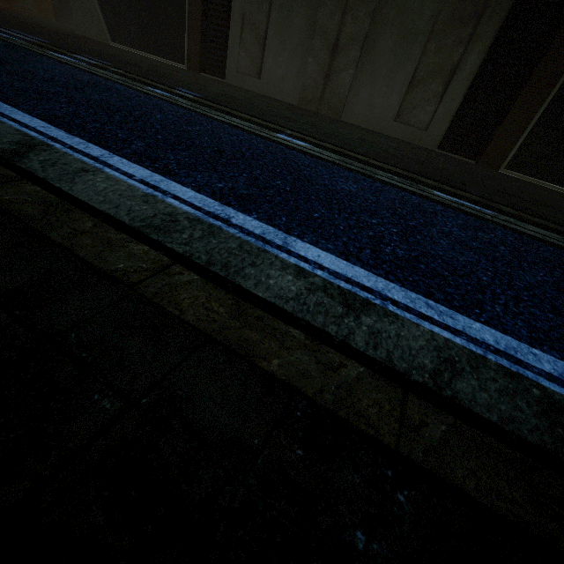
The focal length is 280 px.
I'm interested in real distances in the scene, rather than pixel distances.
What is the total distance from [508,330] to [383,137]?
798cm

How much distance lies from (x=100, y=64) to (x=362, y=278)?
848 cm

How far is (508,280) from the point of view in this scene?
92.0 inches

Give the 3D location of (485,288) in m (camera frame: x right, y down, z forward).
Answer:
(1.53, 0.05, 2.12)

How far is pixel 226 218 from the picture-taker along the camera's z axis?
205 cm

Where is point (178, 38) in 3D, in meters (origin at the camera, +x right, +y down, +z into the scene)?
(-3.86, -9.08, 10.51)

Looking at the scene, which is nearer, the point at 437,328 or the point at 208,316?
the point at 208,316

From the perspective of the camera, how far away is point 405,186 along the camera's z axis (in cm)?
415

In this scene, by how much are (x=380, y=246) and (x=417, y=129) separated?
26.7ft

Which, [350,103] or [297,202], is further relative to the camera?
[350,103]

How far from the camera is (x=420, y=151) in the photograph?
24.8 ft

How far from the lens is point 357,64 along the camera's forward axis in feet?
27.4

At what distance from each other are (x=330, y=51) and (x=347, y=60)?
59 cm

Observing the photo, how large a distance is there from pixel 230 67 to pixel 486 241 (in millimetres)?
10896

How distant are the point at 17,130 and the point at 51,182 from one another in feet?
3.50

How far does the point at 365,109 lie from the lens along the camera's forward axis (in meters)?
8.80

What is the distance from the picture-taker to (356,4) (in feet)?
25.3

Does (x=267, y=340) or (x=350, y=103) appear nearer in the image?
(x=267, y=340)

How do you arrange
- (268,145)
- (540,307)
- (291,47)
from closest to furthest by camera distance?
(540,307) < (268,145) < (291,47)

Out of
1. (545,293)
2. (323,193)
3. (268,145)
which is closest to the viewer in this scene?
(545,293)

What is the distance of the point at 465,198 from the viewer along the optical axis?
14.8ft

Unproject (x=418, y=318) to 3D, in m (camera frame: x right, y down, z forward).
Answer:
(0.79, 0.21, 1.63)

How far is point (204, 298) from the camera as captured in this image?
1322 mm
